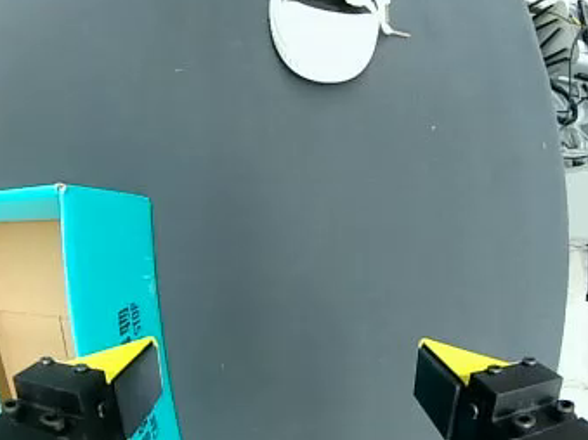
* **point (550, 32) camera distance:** 87.5 centimetres
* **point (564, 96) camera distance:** 97.3 centimetres
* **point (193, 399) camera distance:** 31.5 centimetres
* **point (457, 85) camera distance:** 31.7 centimetres
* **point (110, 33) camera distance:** 30.5 centimetres
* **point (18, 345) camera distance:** 30.2 centimetres
